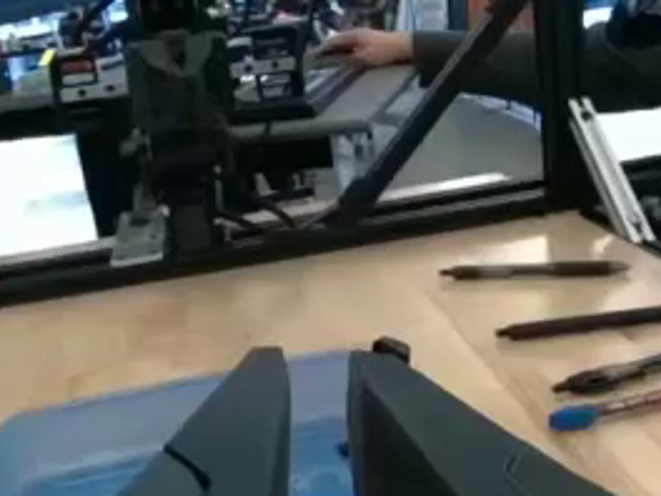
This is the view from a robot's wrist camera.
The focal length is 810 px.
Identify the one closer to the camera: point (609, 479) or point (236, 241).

The closer one is point (609, 479).

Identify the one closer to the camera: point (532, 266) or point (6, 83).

The closer one is point (532, 266).

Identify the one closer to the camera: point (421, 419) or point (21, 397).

The closer one is point (421, 419).

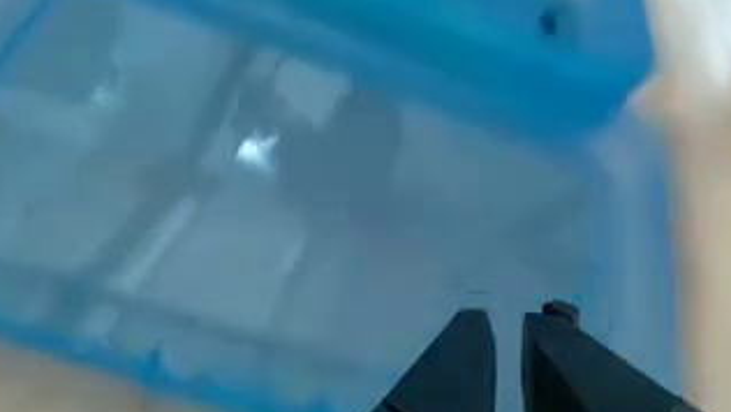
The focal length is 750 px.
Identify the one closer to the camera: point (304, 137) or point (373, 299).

The closer one is point (373, 299).

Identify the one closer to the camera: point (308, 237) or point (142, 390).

The closer one is point (142, 390).

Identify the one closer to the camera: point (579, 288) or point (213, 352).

The closer one is point (213, 352).

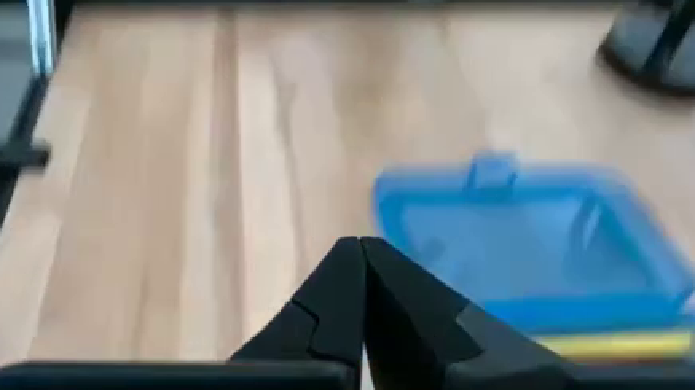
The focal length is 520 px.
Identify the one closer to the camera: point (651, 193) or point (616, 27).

The closer one is point (651, 193).

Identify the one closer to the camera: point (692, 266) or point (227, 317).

The closer one is point (227, 317).

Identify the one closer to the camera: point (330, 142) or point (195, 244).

The closer one is point (195, 244).

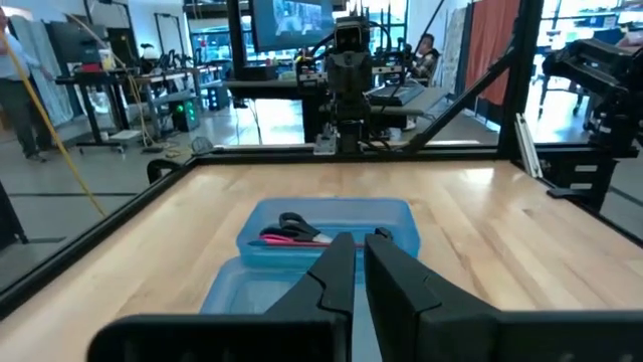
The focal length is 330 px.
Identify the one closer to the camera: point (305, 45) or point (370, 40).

The closer one is point (370, 40).

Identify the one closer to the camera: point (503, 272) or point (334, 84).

The closer one is point (503, 272).

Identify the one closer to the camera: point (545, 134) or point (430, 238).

The closer one is point (430, 238).

